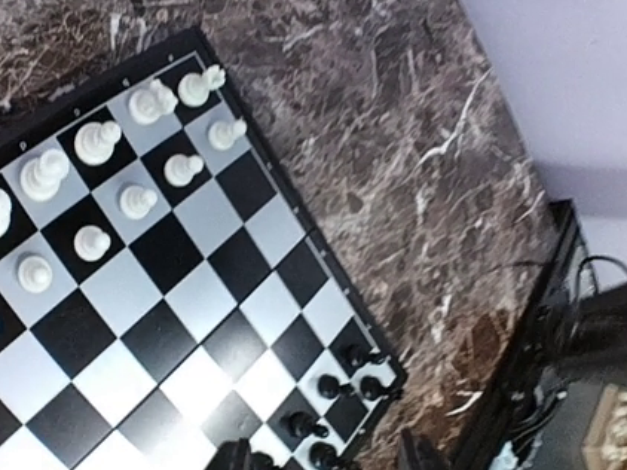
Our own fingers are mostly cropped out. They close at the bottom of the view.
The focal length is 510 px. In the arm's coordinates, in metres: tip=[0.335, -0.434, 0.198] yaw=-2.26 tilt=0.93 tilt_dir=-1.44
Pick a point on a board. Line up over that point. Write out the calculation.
Board: pixel (171, 388)
Going straight down, the gripper lands at: (87, 364)
Offset right in the picture ≈ 0.044 m
Offset up in the picture ≈ -0.014 m
Picture right, in the arm's axes = (cos(yaw), sin(yaw)) = (cos(-2.26), sin(-2.26)) = (-0.636, -0.772)
Picture up, in the arm's axes = (-sin(yaw), cos(yaw)) = (0.772, -0.636)
Move = offset right × picture right + offset up × picture up = 0.044 × (-0.636, -0.772) + (-0.014) × (0.772, -0.636) = (-0.039, -0.025) m
Target = tip + move = (0.335, -0.434) + (-0.039, -0.025) = (0.296, -0.459) m
Length of the move = √((-0.039)² + (-0.025)²) = 0.046 m
Already lined up (within 0.02 m)? 0.046 ≥ 0.02, so no
